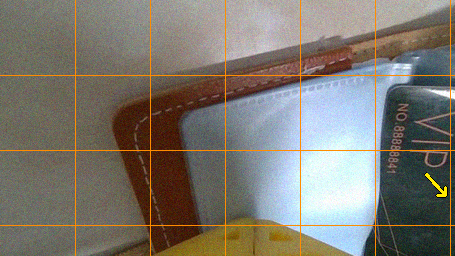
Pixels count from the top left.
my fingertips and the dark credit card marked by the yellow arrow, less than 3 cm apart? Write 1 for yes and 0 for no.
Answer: 0
